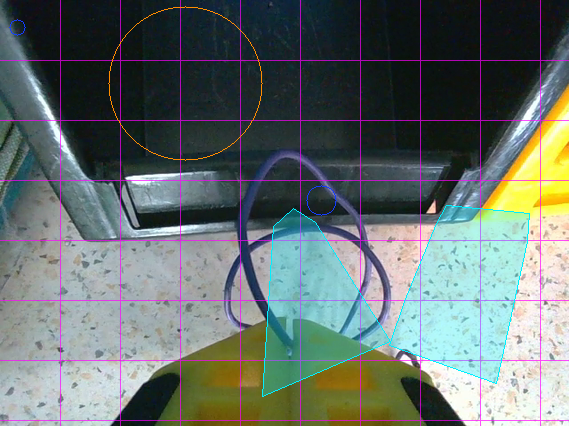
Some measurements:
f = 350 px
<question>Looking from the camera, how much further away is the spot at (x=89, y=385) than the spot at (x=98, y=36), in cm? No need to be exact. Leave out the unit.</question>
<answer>3</answer>
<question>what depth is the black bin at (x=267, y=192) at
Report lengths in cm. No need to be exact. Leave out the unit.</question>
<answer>10</answer>
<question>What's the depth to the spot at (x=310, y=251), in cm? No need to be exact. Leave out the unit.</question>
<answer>14</answer>
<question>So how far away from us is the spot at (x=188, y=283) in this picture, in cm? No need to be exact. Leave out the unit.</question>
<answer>13</answer>
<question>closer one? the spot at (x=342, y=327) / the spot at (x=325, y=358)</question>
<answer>spot at (x=325, y=358)</answer>
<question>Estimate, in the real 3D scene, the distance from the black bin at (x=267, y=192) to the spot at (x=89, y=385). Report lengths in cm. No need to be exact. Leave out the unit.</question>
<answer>10</answer>
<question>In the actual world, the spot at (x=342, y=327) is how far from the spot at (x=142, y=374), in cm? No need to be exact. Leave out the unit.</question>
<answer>8</answer>
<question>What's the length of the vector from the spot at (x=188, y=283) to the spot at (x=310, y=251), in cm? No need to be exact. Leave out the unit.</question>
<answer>5</answer>
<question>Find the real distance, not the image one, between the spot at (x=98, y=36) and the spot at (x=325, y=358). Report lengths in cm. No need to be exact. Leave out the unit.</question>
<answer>10</answer>
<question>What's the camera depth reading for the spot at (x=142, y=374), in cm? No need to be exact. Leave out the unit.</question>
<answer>12</answer>
